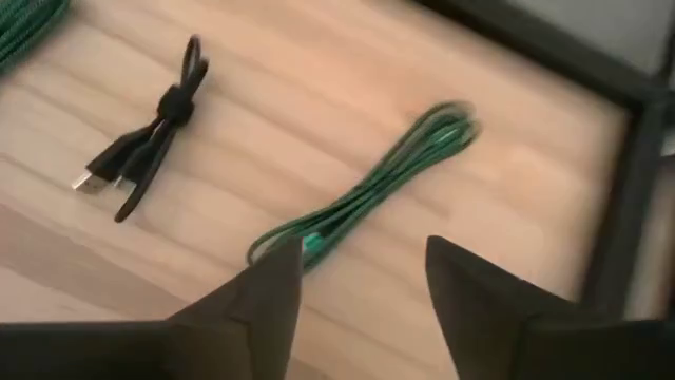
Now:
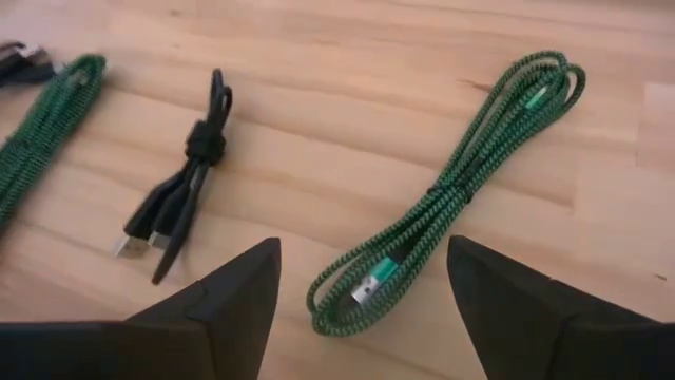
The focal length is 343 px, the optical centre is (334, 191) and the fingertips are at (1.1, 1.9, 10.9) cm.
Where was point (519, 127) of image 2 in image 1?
[428, 155]
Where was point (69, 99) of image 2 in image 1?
[32, 16]
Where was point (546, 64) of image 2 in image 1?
[459, 113]
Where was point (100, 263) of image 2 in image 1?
[51, 192]
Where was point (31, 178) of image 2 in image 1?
out of view
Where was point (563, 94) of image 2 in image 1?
[463, 138]
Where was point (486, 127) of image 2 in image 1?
[405, 149]
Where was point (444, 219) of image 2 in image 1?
[362, 211]
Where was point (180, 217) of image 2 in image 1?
[149, 170]
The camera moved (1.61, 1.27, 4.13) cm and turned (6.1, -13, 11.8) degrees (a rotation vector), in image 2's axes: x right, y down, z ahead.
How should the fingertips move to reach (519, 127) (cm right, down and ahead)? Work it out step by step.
In image 1: (428, 155)
Lens distortion: small
Corrected for the turn = (428, 155) rotated by (-6.1, 13, -11.8) degrees = (510, 162)
Parallax in y = 162 - 127 = 35 px
Pixels from centre = 162 - 191 = -29 px
Depth = (focal length * move down - pixels from centre * move ahead) / parallax = (343 * 1.27 - (-29) * 4.13) / 35 = (435.61 - (-119.77)) / 35 = 555.38 / 35 = 15.9 cm
Right of the camera = (x - centre x) * depth / focal length = (519 - 334) * 15.9 / 343 = 8.6 cm
Down from the camera = (y - centre y) * depth / focal length = (127 - 191) * 15.9 / 343 = -3.0 cm
Offset = (right, down, depth) - fingertips = (8.6, -3.0, 15.9) - (1.1, 1.9, 10.9) = (7.5, -4.9, 5.0) cm
Between the fingers? no
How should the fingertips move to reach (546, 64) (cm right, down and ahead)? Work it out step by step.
In image 1: (459, 113)
Lens distortion: small
Corrected for the turn = (459, 113) rotated by (-6.1, 13, -11.8) degrees = (534, 110)
Parallax in y = 110 - 64 = 46 px
Pixels from centre = 110 - 191 = -81 px
Depth = (focal length * move down - pixels from centre * move ahead) / parallax = (343 * 1.27 - (-81) * 4.13) / 46 = (435.61 - (-334.53)) / 46 = 770.14 / 46 = 16.7 cm
Right of the camera = (x - centre x) * depth / focal length = (546 - 334) * 16.7 / 343 = 10.3 cm
Down from the camera = (y - centre y) * depth / focal length = (64 - 191) * 16.7 / 343 = -6.2 cm
Offset = (right, down, depth) - fingertips = (10.3, -6.2, 16.7) - (1.1, 1.9, 10.9) = (9.2, -8.1, 5.8) cm
Between the fingers? no
